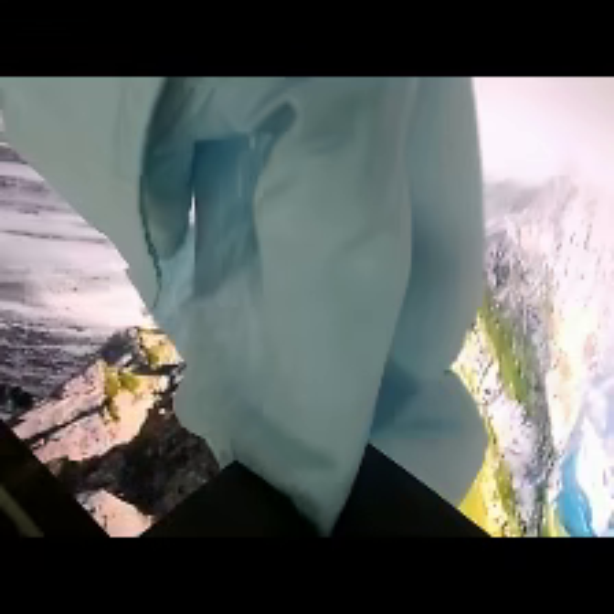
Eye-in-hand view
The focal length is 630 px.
* **camera range to pixel column 127, row 519 (mm):** 568
* **pixel column 179, row 453 camera depth (mm):** 576
* **lens-to-pixel column 519, row 154 distance (mm):** 601
